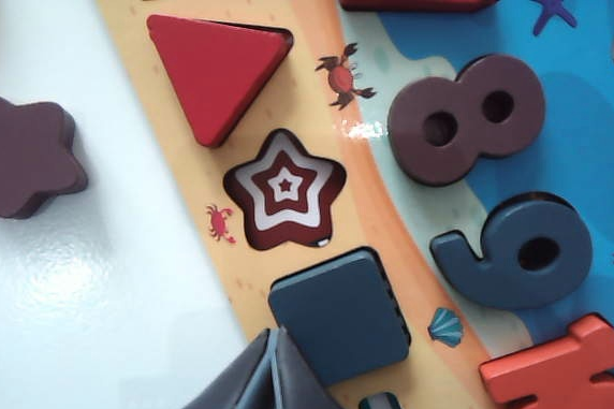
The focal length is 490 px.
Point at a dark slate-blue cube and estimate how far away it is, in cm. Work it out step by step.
Pixel: (336, 306)
Endpoints: (318, 264), (360, 373)
Apparent size = √((360 - 318)² + (373 - 264)²) = 117 px
Actual size ≈ 3.3 cm
Distance from the camera = focal length × actual size / apparent size = 490 × 3.3 / 117 = 13.8 cm
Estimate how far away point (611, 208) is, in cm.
13.5
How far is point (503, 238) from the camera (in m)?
0.13
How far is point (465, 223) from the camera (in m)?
0.14
